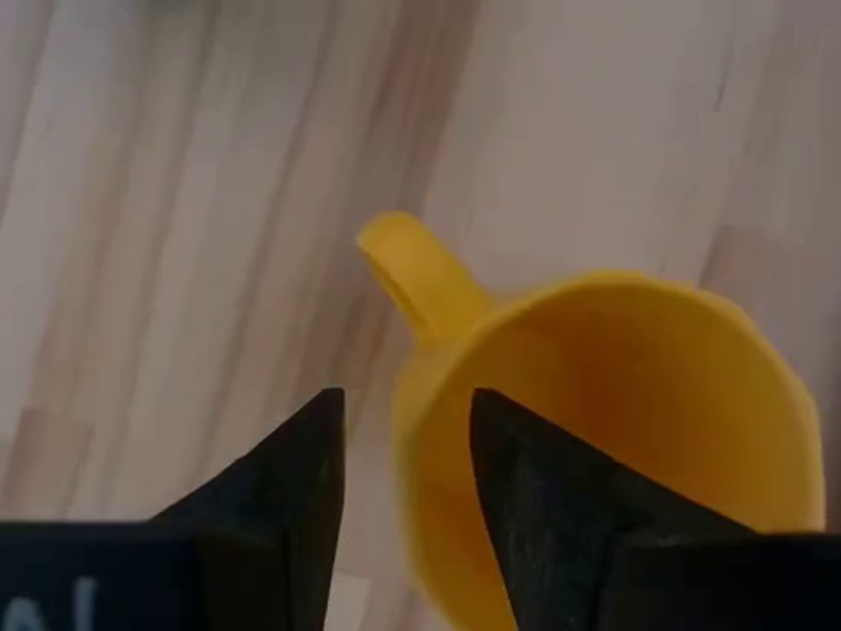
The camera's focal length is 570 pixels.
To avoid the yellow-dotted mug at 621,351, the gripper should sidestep left.
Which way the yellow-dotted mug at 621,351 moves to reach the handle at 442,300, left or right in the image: left.
